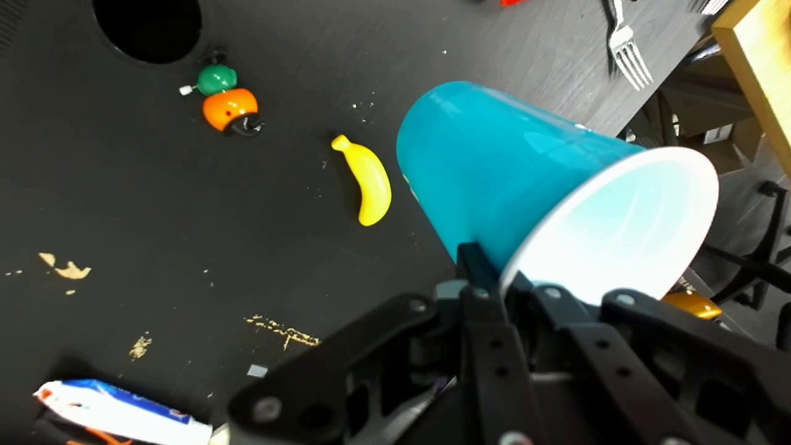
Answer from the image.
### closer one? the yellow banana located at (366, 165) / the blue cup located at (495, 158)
Between the yellow banana located at (366, 165) and the blue cup located at (495, 158), the lens is nearest to the blue cup.

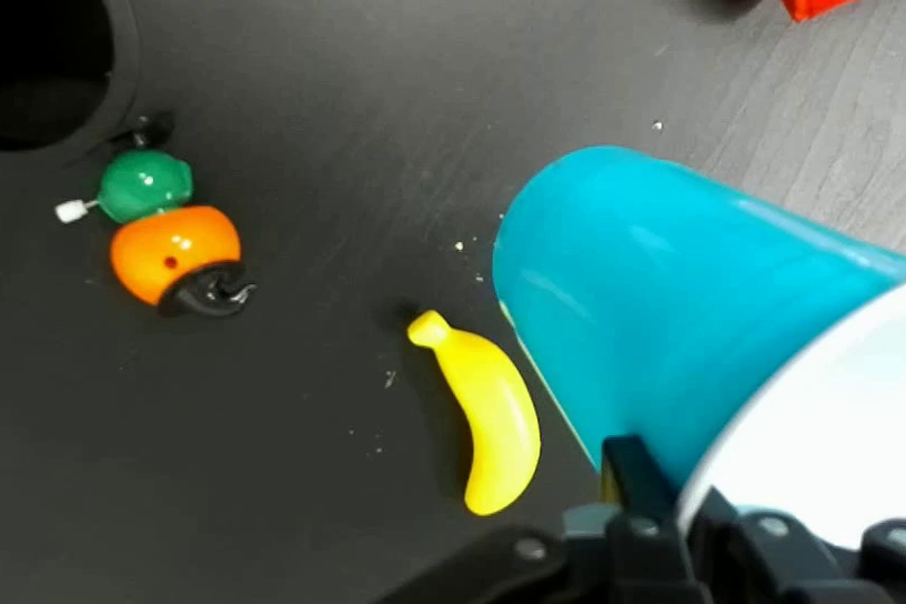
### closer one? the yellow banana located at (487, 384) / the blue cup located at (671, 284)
Between the yellow banana located at (487, 384) and the blue cup located at (671, 284), the lens is nearest to the blue cup.

